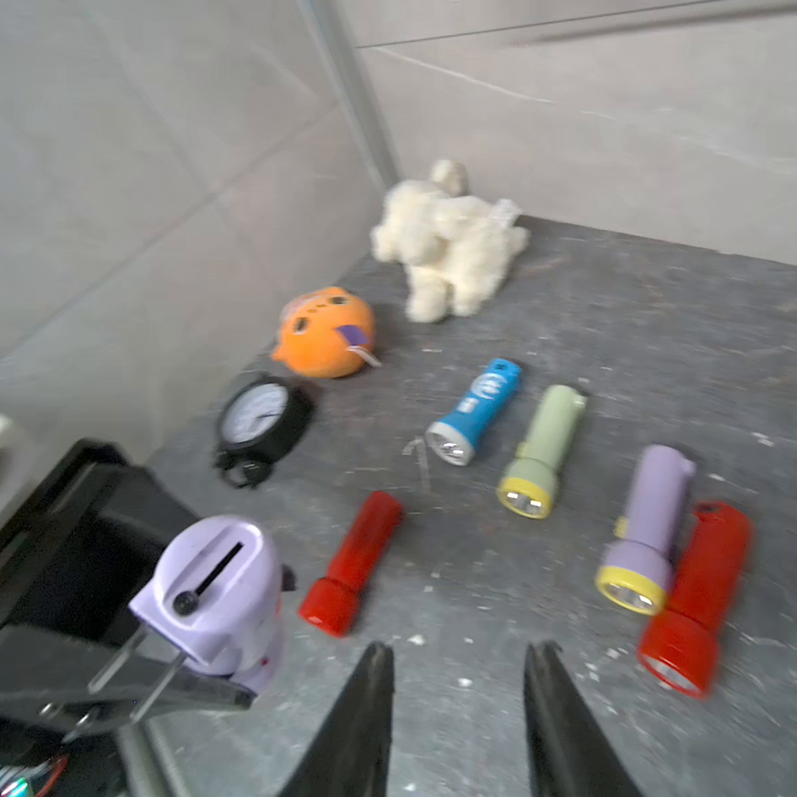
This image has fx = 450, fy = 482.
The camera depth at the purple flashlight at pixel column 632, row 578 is 316 mm.
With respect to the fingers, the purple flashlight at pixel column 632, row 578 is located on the right.
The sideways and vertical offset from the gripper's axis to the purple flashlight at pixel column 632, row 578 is 116 mm to the right and 155 mm down.
